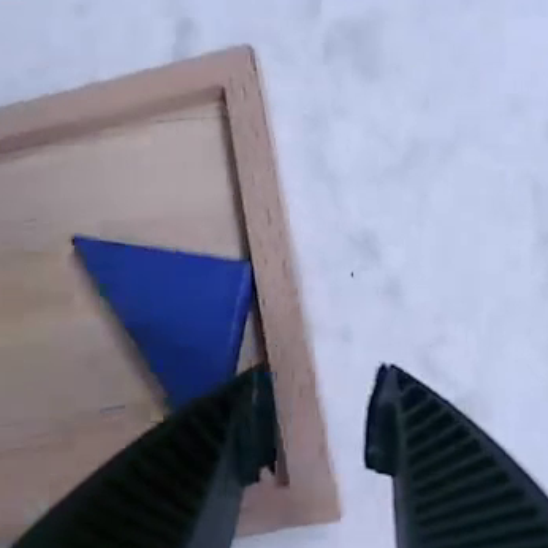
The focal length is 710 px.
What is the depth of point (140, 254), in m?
0.18
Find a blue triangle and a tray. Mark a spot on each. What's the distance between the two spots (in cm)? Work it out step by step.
Blue triangle: at (168, 306), depth ≈ 17.7 cm
Tray: at (270, 233), depth ≈ 17.6 cm
Gap across the image ≈ 3.1 cm
Depth gap = 17.7 - 17.6 = 0.1 cm
Total distance = sqrt(gap across the image^2 + depth gap^2) = sqrt(3.1^2 + 0.1^2) = 3.1 cm
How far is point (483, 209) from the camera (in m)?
0.18
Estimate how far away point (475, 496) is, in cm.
10.0
